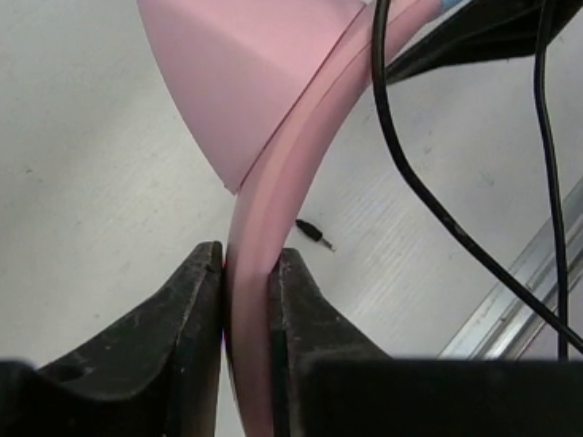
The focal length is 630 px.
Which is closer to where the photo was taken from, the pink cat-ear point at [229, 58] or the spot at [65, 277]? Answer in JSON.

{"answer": "pink cat-ear point at [229, 58]"}

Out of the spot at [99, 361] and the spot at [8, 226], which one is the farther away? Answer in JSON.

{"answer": "spot at [8, 226]"}

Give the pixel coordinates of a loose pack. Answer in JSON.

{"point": null}

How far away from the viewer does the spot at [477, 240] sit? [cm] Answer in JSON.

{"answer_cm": 47.3}

